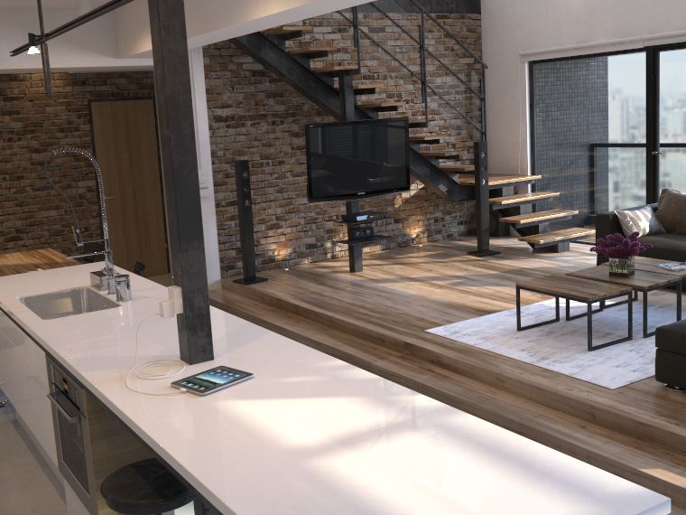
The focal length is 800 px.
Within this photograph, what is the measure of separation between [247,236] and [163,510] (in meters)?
5.36

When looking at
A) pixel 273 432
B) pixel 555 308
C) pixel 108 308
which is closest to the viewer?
pixel 273 432

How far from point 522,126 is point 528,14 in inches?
49.7

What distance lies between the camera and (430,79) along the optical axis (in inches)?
319

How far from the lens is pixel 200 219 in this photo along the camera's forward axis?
295 centimetres

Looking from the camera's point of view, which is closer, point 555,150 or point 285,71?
point 285,71

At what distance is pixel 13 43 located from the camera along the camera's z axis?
22.3ft

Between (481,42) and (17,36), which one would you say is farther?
(481,42)

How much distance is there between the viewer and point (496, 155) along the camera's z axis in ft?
32.1

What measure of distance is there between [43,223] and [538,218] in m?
5.41

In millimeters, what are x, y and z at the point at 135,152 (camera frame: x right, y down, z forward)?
(-2431, -1234, 9272)

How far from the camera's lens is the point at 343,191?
773cm

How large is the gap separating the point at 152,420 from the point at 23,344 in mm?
1810

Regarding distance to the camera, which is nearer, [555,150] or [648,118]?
[648,118]

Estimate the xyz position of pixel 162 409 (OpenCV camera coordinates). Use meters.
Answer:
(-0.58, 0.49, 2.56)

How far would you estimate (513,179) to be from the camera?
29.5ft

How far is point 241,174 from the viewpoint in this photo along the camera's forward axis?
7.69 m

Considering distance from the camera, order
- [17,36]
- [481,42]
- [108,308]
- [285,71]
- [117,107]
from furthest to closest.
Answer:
[481,42] → [117,107] → [285,71] → [17,36] → [108,308]

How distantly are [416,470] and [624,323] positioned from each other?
13.6 feet

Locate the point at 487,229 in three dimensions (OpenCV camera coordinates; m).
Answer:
(1.54, -0.31, 8.62)

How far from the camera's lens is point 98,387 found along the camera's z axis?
2.81 meters

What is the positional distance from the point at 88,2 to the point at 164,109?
3917mm

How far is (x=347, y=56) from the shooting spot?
28.4ft
